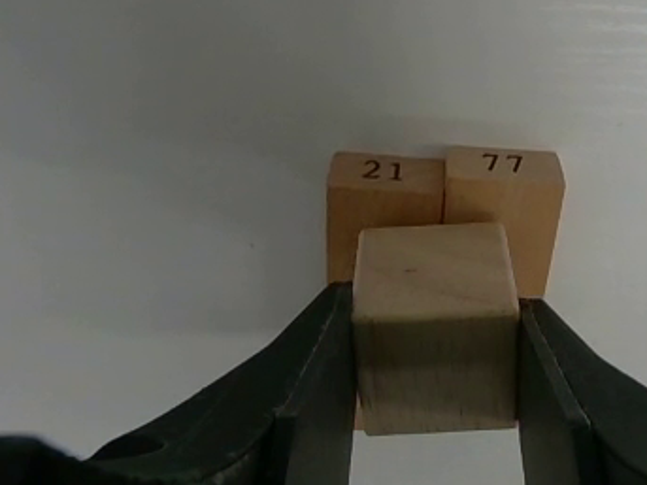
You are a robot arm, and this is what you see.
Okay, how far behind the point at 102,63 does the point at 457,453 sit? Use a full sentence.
Behind the point at 102,63, at a greater camera distance, sits the point at 457,453, by 5.9 cm.
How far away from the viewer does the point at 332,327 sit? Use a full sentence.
Relative to the camera, the point at 332,327 sits at a depth of 12.1 cm.
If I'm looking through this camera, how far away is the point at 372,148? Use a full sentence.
The depth of the point at 372,148 is 16.1 cm.
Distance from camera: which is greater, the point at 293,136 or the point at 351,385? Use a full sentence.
Measured from the camera, the farther of the point at 293,136 and the point at 351,385 is the point at 293,136.
